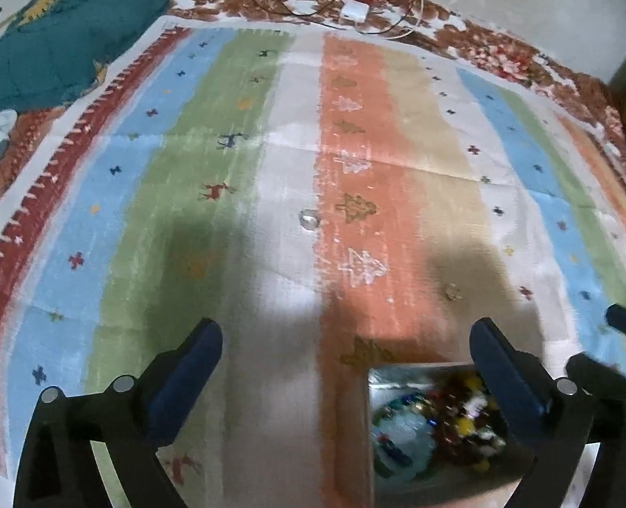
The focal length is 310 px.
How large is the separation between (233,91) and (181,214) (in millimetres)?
229

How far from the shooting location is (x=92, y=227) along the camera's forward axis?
250 millimetres

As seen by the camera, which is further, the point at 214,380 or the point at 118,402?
the point at 214,380

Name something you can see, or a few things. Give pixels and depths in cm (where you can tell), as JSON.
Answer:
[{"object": "striped mat", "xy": [290, 117], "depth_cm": 37.0}, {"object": "small ring", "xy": [309, 221]}]

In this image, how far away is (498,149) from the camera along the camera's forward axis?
1.372 ft

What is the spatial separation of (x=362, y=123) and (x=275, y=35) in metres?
0.33

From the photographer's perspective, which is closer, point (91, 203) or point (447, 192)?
point (91, 203)

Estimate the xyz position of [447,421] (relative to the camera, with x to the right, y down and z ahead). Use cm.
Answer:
(9.9, 13.1, 19.4)

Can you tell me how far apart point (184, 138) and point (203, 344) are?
30.8 centimetres

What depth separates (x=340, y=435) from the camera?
189 millimetres

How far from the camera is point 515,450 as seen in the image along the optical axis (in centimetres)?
17.1

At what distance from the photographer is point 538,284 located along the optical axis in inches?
11.36

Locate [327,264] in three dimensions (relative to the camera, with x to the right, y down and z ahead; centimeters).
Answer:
(1.3, 0.9, 26.9)

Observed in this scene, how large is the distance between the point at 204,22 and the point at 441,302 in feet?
2.41

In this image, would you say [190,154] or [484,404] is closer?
[484,404]

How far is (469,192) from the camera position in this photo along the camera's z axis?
1.150 feet

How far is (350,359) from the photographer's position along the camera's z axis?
0.23 m

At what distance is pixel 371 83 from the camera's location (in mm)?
458
